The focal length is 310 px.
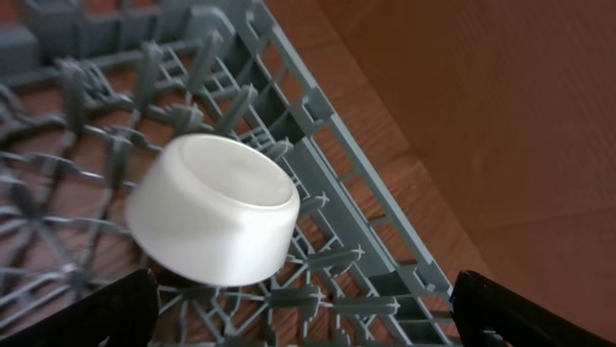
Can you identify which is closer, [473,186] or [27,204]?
[27,204]

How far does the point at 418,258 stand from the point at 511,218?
0.228 m

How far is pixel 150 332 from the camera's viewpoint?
0.301 ft

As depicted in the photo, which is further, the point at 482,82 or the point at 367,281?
the point at 482,82

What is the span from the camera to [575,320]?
1.390 feet

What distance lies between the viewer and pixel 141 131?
0.289 meters

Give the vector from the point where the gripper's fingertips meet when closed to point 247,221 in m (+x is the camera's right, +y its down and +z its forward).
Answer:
(-0.035, -0.005, 0.096)

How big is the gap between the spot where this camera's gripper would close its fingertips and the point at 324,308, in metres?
0.242

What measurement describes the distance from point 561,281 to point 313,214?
358mm

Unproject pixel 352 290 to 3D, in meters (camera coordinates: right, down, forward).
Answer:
(0.051, 0.127, 0.335)

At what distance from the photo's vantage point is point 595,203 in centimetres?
35.4

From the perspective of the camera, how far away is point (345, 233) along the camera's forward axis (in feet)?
1.063

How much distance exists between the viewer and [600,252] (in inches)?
14.59

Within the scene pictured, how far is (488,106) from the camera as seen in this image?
388 millimetres

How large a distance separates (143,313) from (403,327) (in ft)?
1.008

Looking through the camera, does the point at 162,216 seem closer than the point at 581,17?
Yes

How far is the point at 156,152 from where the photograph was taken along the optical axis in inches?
11.35

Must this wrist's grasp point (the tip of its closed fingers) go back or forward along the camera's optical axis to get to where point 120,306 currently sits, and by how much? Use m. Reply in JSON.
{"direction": "back", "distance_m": 0.019}

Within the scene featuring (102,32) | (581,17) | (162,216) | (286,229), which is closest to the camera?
(162,216)

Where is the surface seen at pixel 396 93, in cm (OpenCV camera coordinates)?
(13.6, -11.6, 46.7)

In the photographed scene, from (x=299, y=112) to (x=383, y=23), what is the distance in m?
0.236

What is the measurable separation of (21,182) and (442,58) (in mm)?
450

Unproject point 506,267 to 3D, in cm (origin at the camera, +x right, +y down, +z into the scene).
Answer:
(29.7, 14.1, 45.7)

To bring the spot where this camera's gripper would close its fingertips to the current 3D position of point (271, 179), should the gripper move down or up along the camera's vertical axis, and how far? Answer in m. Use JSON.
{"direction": "up", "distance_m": 0.029}

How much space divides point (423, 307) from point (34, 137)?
0.370 meters

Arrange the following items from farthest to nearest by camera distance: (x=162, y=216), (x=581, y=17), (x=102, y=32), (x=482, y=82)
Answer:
(x=482, y=82) > (x=581, y=17) > (x=102, y=32) > (x=162, y=216)

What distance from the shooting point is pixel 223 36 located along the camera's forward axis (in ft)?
1.041
